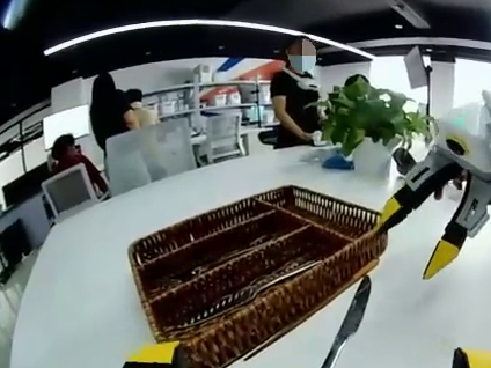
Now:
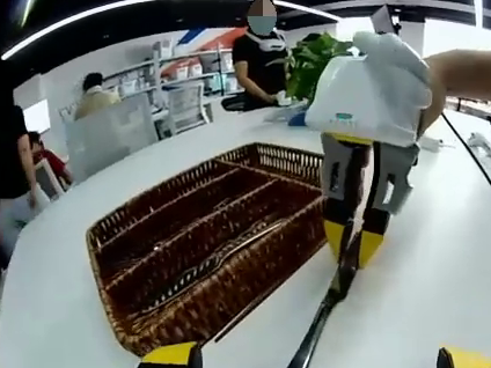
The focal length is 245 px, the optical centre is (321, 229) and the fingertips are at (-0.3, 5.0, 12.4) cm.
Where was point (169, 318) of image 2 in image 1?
[210, 335]
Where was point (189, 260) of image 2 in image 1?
[227, 288]
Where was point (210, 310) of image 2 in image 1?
[244, 333]
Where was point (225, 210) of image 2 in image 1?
[262, 248]
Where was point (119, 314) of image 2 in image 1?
[159, 325]
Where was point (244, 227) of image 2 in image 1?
[278, 265]
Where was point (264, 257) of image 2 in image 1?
[295, 294]
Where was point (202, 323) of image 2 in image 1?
[236, 343]
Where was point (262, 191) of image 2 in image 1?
[296, 235]
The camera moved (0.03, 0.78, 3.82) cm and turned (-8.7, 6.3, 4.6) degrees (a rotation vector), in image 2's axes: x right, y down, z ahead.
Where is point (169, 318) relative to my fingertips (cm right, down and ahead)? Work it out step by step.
Same point in image 1: (210, 335)
Lens distortion: too large to triangulate
Depth: about 14.0 cm
Right of the camera: about -10.8 cm
Down from the camera: about 6.3 cm
From the fingertips = (right, down, depth) - fingertips = (-10.8, 6.3, 14.0) - (-0.3, 5.0, 12.4) = (-10.5, 1.3, 1.6) cm
Between the fingers? no
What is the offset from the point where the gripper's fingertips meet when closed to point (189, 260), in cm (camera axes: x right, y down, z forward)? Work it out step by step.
Same point in image 1: (227, 288)
Lens distortion: too large to triangulate
Depth: about 23.5 cm
Right of the camera: about -14.3 cm
Down from the camera: about 3.4 cm
From the fingertips = (right, down, depth) - fingertips = (-14.3, 3.4, 23.5) - (-0.3, 5.0, 12.4) = (-14.0, -1.6, 11.1) cm
Between the fingers? no
